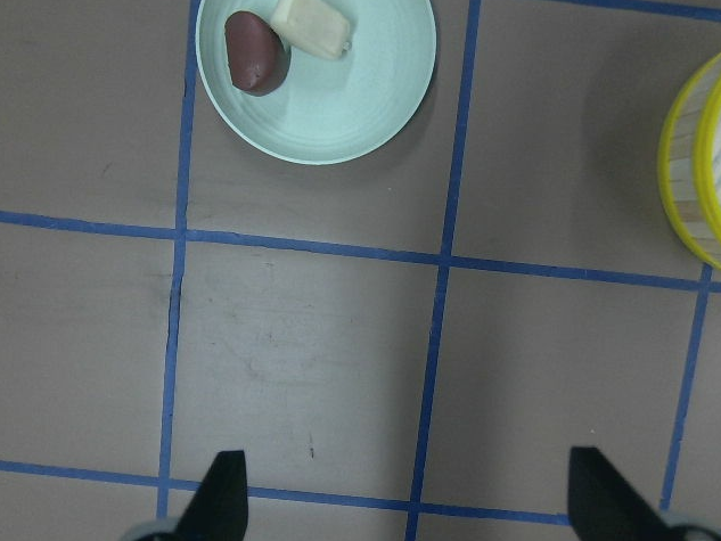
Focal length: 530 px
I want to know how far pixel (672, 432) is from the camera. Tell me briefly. Looking through the camera, pixel (672, 432) is about 49.7 centimeters away.
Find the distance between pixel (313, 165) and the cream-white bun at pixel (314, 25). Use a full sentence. The 3D distance between pixel (313, 165) and the cream-white bun at pixel (314, 25) comes to 11.4 centimeters.
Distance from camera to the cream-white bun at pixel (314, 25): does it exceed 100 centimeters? No
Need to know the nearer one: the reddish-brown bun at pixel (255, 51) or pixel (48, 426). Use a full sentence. Checking the reddish-brown bun at pixel (255, 51) against pixel (48, 426), the one with less depth is the reddish-brown bun at pixel (255, 51).
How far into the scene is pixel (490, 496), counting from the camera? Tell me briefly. The camera sees pixel (490, 496) at a depth of 50.7 centimeters.
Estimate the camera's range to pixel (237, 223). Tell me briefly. Pixel (237, 223) is at a depth of 47.9 centimeters.
